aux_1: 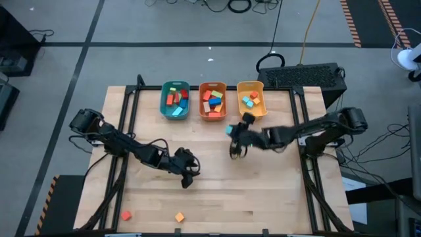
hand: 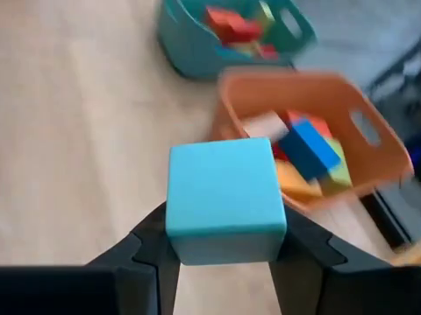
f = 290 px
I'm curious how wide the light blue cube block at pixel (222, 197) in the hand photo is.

~3.2 centimetres

